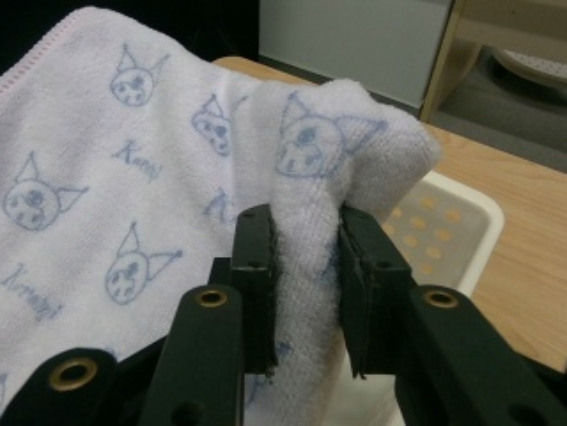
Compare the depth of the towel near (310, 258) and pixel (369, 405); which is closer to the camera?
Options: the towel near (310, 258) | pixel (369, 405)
the towel near (310, 258)
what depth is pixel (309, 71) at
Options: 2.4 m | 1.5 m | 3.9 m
1.5 m
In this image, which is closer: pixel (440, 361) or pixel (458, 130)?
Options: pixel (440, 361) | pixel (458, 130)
pixel (440, 361)
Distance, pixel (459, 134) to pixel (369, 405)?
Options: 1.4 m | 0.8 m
1.4 m
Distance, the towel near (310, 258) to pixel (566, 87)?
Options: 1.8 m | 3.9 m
1.8 m
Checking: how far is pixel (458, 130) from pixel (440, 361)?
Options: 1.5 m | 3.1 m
1.5 m
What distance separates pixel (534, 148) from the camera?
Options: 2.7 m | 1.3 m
1.3 m
